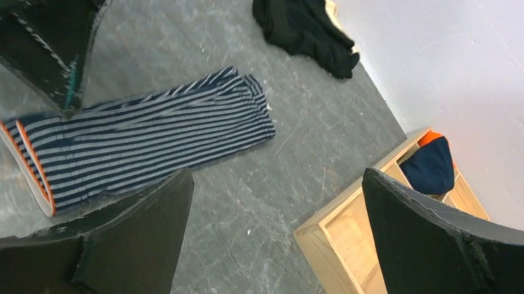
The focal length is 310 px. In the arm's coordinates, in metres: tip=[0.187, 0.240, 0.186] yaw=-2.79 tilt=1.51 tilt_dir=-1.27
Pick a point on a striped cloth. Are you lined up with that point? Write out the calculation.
Striped cloth: at (106, 152)
Going straight down, the gripper lands at: (159, 251)
Gap right in the picture ≈ -0.068 m
Gap up in the picture ≈ 0.068 m
Picture right, in the arm's axes = (cos(yaw), sin(yaw)) = (cos(-2.79), sin(-2.79)) = (-0.939, -0.344)
Picture up, in the arm's axes = (-sin(yaw), cos(yaw)) = (0.344, -0.939)
Move = gap right × picture right + gap up × picture up = -0.068 × (-0.939, -0.344) + 0.068 × (0.344, -0.939) = (0.087, -0.040) m
Target = tip + move = (0.187, 0.240) + (0.087, -0.040) = (0.274, 0.200) m
Length of the move = √(0.087² + (-0.040)²) = 0.096 m
Lined up (within 0.02 m)? 0.096 ≥ 0.02, so no
